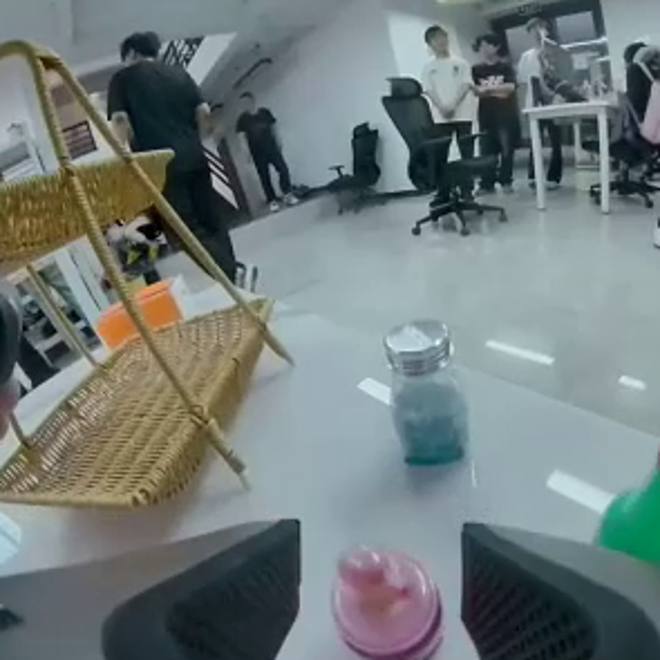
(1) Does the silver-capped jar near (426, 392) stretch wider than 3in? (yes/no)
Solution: No
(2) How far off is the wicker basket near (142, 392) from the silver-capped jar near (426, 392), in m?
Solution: 0.311m
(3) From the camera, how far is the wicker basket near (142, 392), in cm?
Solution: 31.5cm
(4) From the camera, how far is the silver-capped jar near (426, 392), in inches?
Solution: 6.5in
